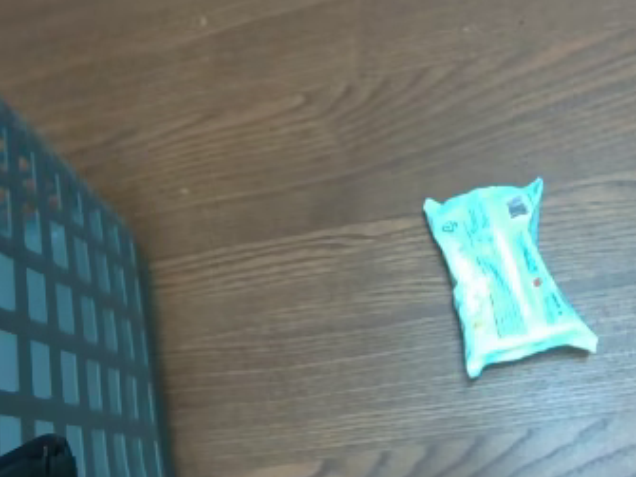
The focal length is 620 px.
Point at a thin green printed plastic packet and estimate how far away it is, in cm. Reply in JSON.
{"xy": [519, 320], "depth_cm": 38.8}
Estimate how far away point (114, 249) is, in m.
0.392
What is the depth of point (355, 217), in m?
0.458
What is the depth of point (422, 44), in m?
0.500
